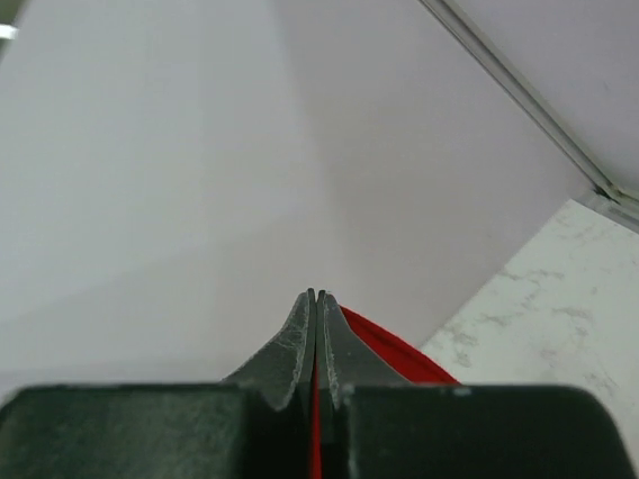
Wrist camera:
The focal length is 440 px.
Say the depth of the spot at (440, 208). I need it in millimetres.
839 millimetres

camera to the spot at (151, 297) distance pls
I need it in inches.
33.2 inches

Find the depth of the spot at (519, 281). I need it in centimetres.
85.4 centimetres

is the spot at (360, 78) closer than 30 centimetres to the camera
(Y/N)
N

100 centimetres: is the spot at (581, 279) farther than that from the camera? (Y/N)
N

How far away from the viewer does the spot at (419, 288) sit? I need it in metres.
0.910 metres

